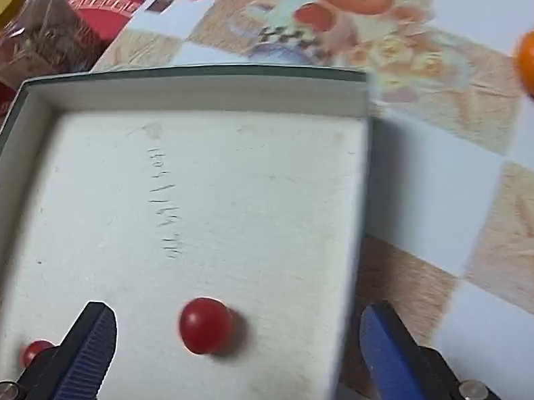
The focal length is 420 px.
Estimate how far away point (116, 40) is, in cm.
27.2
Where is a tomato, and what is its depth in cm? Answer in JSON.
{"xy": [203, 325], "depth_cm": 16.2}
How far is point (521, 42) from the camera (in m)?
0.160
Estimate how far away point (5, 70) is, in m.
0.446
